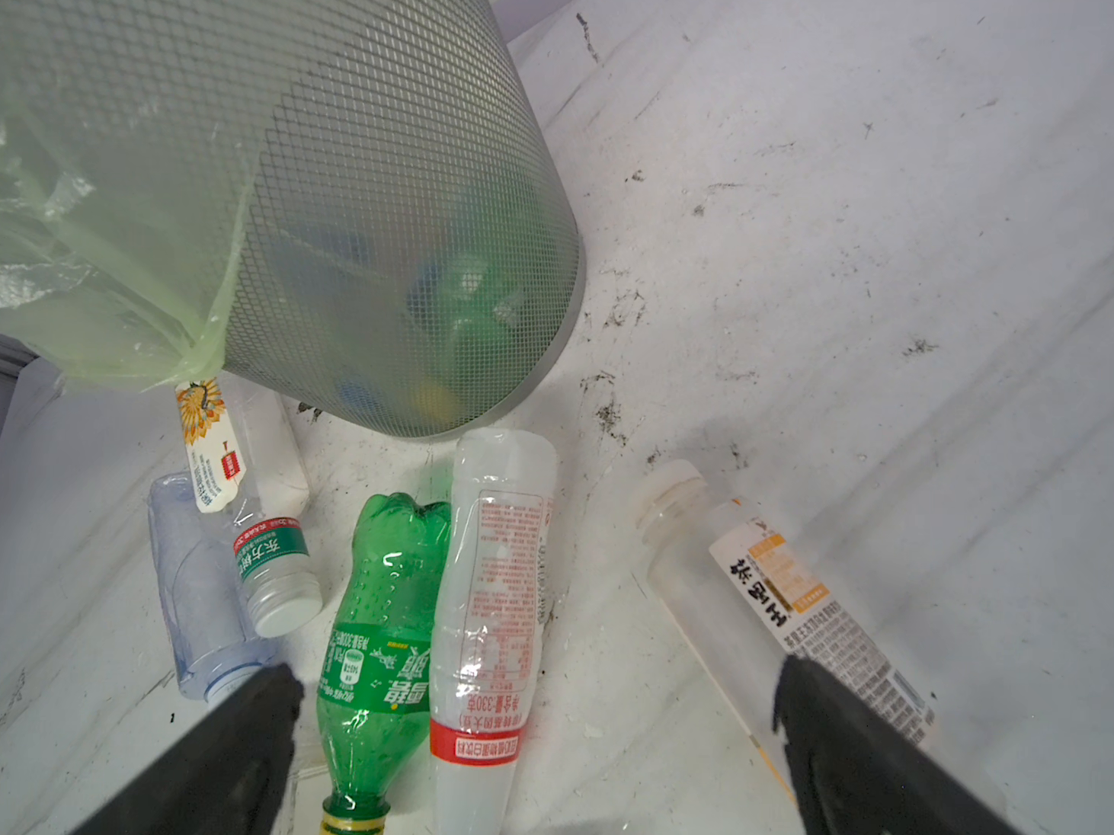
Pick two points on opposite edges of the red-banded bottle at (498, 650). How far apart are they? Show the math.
Actual size ≈ 5.3 cm
Endpoints: (432, 644), (539, 654)
Apparent size = √((539 − 432)² + (654 − 644)²) = 107 px
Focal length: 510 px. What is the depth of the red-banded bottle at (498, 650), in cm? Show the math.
Distance from the camera = focal length × actual size ÷ apparent size = 510 × 5.3 ÷ 107 = 25.3 cm
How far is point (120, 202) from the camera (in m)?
0.139
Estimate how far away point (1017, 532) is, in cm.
21.1
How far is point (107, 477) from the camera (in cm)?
51.4
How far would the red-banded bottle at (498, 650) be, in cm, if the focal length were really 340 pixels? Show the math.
Distance from the camera = focal length × actual size ÷ apparent size = 340 × 5.3 ÷ 107 = 16.8 cm
